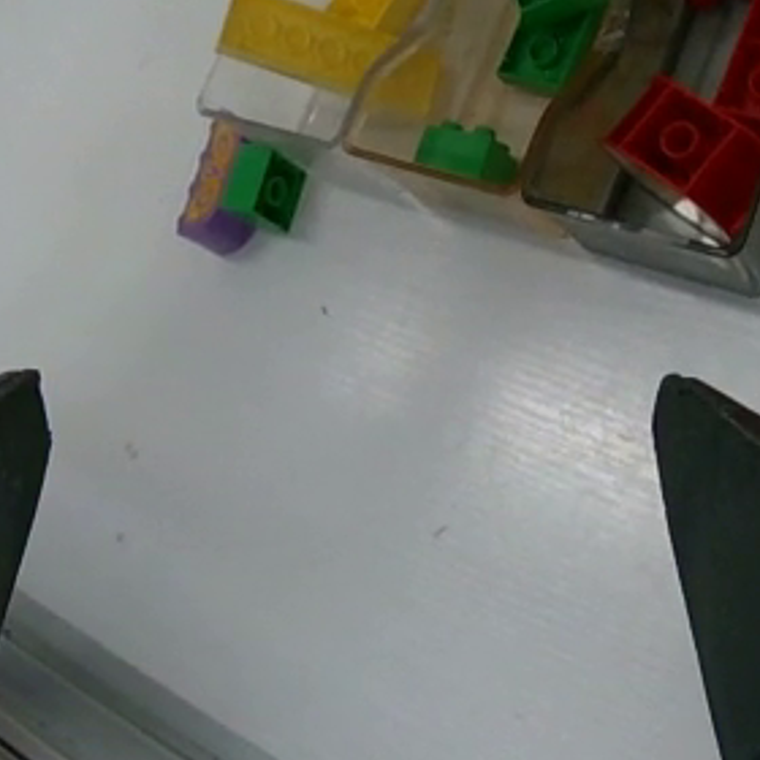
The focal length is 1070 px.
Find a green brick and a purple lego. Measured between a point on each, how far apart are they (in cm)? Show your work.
Green brick: pixel (264, 191), depth ≈ 47.7 cm
Purple lego: pixel (204, 223), depth ≈ 48.2 cm
Offset in the image plane ≈ 3.1 cm
Depth offset = 48.2 - 47.7 = 0.5 cm
Total distance = sqrt(offset in the image plane^2 + depth offset^2) = sqrt(3.1^2 + 0.5^2) = 3.1 cm
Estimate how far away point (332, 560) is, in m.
0.436
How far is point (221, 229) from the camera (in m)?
0.490
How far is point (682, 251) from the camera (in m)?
0.354
